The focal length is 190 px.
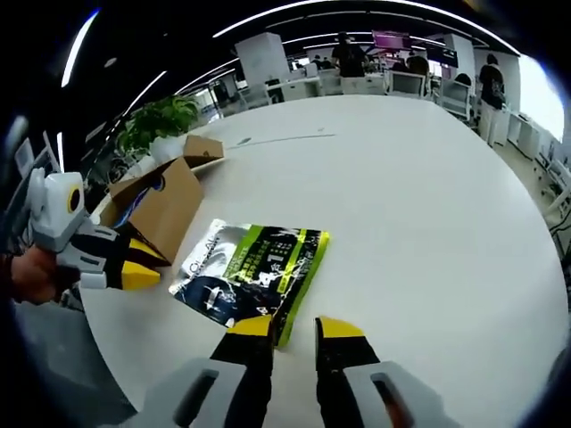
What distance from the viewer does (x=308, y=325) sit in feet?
0.44

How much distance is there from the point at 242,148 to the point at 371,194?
365 mm

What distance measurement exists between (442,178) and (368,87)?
271.3 centimetres

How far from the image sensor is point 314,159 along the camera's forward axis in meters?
0.31

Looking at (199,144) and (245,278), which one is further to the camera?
(199,144)

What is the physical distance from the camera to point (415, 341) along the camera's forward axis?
0.333 feet

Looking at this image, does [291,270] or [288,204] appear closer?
[291,270]

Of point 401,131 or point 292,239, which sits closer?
point 292,239

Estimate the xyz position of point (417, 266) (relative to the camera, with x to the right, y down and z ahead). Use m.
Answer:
(0.112, 0.033, 0.143)

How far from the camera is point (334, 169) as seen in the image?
0.27 m

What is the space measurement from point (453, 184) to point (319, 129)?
32.9 cm

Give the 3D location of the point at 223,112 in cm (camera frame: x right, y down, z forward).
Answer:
(-179.6, -298.2, 390.2)

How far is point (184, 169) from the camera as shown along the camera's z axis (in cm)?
26.0

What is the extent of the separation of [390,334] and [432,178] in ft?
0.73

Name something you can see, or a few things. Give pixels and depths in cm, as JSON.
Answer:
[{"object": "foil pouch", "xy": [252, 268], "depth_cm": 18.2}]

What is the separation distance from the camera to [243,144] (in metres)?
0.46

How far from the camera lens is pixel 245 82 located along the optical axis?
4.02 meters

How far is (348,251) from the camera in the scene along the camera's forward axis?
0.17 metres
